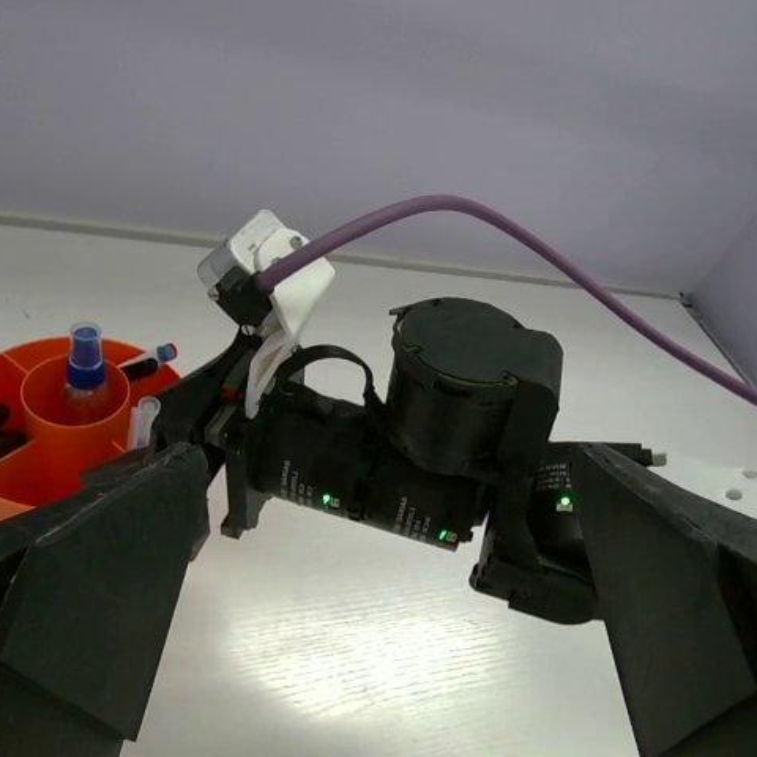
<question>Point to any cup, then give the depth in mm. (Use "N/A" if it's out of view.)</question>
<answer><13, 481>, 365 mm</answer>
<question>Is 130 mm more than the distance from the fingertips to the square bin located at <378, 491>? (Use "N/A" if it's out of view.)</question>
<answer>N/A</answer>
